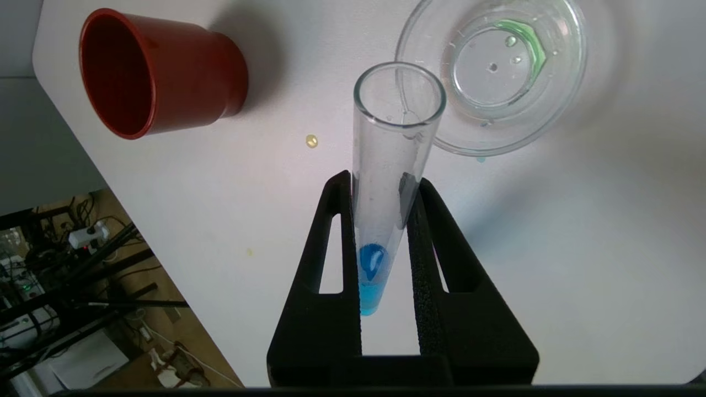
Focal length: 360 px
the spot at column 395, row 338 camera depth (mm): 298
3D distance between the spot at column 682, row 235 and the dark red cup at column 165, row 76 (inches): 12
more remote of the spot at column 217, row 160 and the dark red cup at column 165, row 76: spot at column 217, row 160
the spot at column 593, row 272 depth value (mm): 212
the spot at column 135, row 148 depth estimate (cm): 40
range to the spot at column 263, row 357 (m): 0.40
